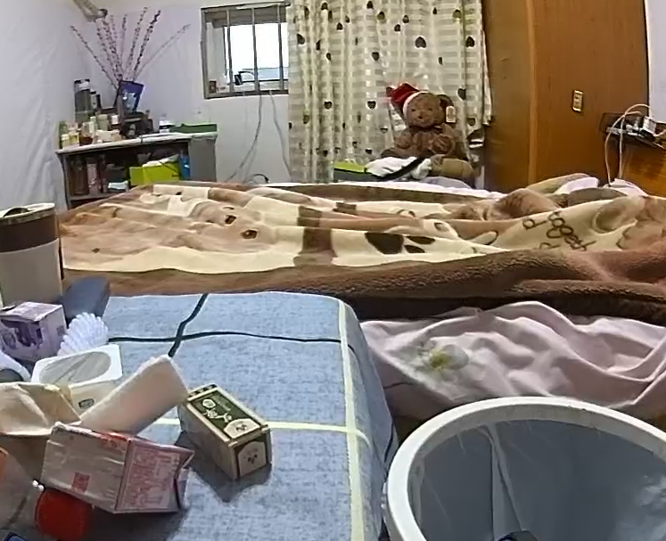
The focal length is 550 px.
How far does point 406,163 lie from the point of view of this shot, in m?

2.55

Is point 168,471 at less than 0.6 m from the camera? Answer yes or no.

yes

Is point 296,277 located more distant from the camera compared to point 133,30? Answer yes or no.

no

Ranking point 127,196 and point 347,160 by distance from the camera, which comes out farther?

point 347,160

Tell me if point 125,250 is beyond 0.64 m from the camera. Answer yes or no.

yes

